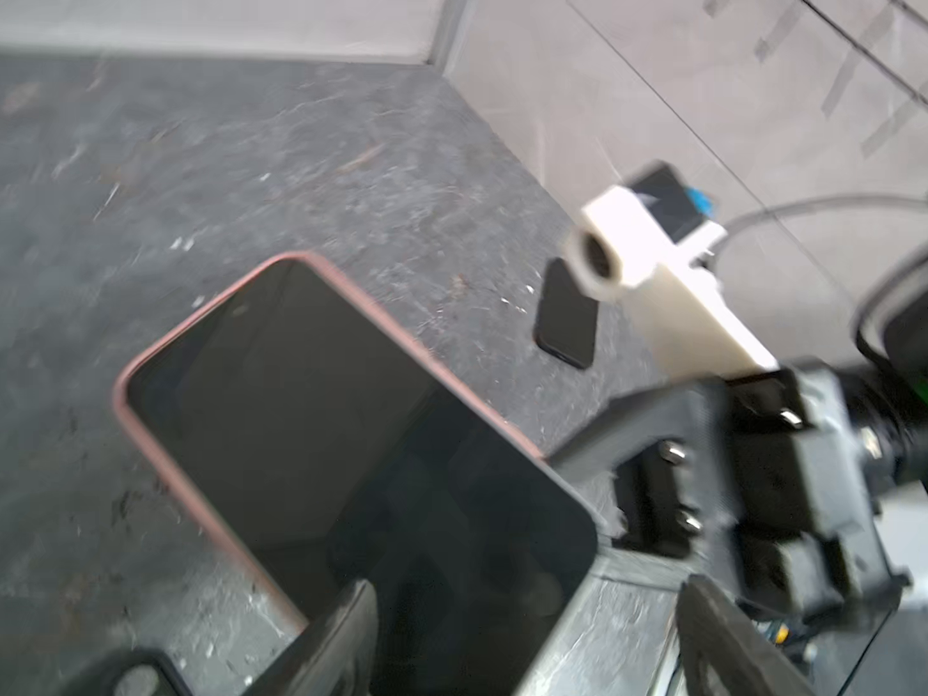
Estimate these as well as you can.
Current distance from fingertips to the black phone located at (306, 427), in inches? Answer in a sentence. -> The black phone located at (306, 427) is located 3.4 inches from the end effector's fingertips.
